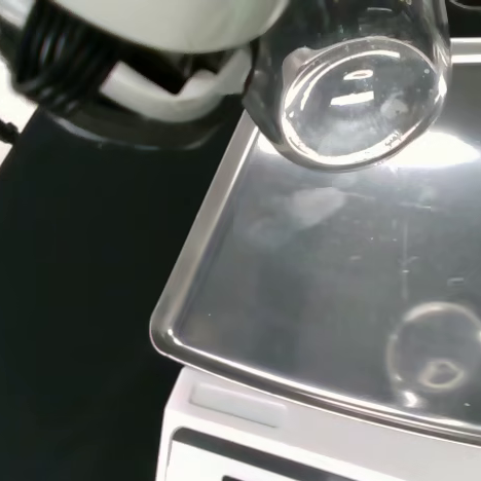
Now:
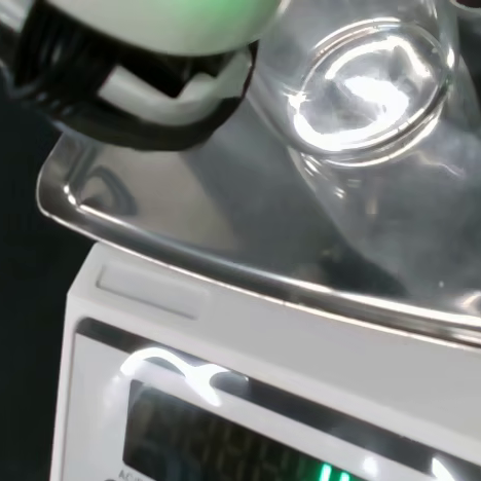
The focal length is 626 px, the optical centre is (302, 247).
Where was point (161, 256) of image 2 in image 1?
[259, 384]
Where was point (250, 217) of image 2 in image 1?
[320, 353]
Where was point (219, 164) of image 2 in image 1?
[290, 312]
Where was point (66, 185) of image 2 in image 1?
[169, 328]
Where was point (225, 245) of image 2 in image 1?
[305, 375]
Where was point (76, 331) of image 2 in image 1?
[173, 438]
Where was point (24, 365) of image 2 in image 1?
[87, 463]
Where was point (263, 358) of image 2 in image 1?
[334, 455]
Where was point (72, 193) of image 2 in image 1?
[174, 334]
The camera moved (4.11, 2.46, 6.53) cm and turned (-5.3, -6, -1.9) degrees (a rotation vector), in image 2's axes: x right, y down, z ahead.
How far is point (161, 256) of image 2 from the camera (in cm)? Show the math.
Match in image 1: (259, 384)
Lens distortion: small
With the camera's turn undone = (259, 384) rotated by (5.3, 6, 1.9) degrees = (321, 324)
Parallax in x = 321 − 161 = 160 px
Pixels from centre = 321 − 302 = 19 px
Depth = (focal length × move right − pixels from centre × move ahead) ÷ parallax = (626 × 4.11 − 19 × 6.53) ÷ 160 = (2572.86 − 124.07) ÷ 160 = 2448.79 ÷ 160 = 15.3 cm
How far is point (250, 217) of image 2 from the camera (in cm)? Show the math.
Match in image 1: (320, 353)
Lens distortion: small
With the camera's turn undone = (320, 353) rotated by (5.3, 6, 1.9) degrees = (383, 296)
Parallax in x = 383 − 250 = 133 px
Pixels from centre = 383 − 302 = 81 px
Depth = (focal length × move right − pixels from centre × move ahead) ÷ parallax = (626 × 4.11 − 81 × 6.53) ÷ 133 = (2572.86 − 528.93) ÷ 133 = 2043.93 ÷ 133 = 15.4 cm
